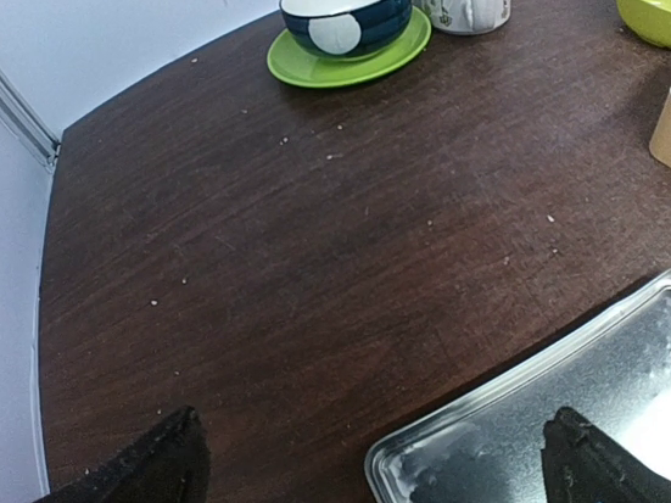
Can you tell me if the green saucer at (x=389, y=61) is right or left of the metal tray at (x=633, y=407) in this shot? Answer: left
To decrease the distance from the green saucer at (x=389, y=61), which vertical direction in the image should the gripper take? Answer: up
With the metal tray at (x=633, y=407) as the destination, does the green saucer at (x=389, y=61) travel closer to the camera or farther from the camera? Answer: closer
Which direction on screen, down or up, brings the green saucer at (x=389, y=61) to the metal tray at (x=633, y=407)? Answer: down
